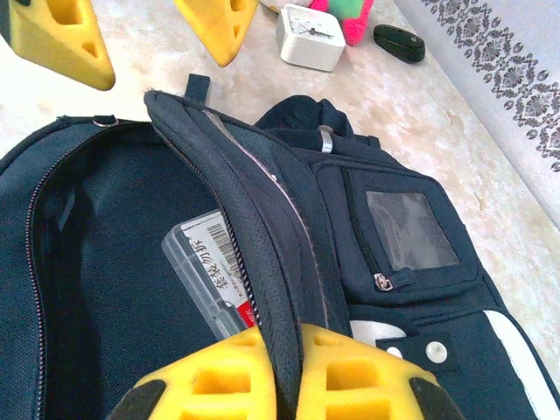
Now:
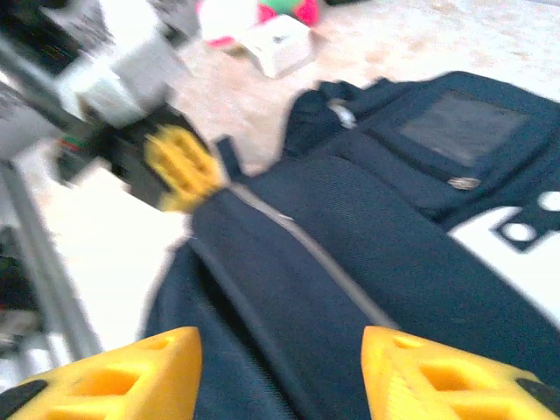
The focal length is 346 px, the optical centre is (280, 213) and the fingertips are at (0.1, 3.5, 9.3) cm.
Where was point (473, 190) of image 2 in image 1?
[385, 294]
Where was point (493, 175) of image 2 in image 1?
[405, 291]
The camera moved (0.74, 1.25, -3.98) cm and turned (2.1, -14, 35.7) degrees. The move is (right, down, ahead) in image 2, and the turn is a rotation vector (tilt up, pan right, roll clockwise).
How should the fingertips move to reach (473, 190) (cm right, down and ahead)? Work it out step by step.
Match in image 1: (385, 294)
Lens distortion: small
Without the rotation = (385, 294) rotated by (-2.1, 14, -35.7) degrees = (520, 203)
Shift in x = 520 - 473 = 47 px
Pixels from centre = 520 - 280 = 240 px
Depth = (focal length × move right - pixels from centre × move ahead) / shift = (346 × 0.74 - 240 × (-3.98)) / 47 = (256.04 - (-955.2)) / 47 = 1211.24 / 47 = 25.8 cm
Right of the camera ≈ 14.7 cm
Down from the camera ≈ -1.8 cm
Offset = (right, down, depth) - fingertips = (14.7, -1.8, 25.8) - (0.1, 3.5, 9.3) = (14.6, -5.3, 16.5) cm
Between the fingers? no
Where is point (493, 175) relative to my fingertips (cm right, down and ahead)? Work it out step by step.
Match in image 1: (405, 291)
Lens distortion: small
Without the rotation = (405, 291) rotated by (-2.1, 14, -35.7) degrees = (539, 187)
Shift in x = 539 - 493 = 46 px
Pixels from centre = 539 - 280 = 259 px
Depth = (focal length × move right - pixels from centre × move ahead) / shift = (346 × 0.74 - 259 × (-3.98)) / 46 = (256.04 - (-1030.82)) / 46 = 1286.86 / 46 = 28.0 cm
Right of the camera ≈ 17.5 cm
Down from the camera ≈ -3.1 cm
Offset = (right, down, depth) - fingertips = (17.5, -3.1, 28.0) - (0.1, 3.5, 9.3) = (17.4, -6.6, 18.7) cm
Between the fingers? no
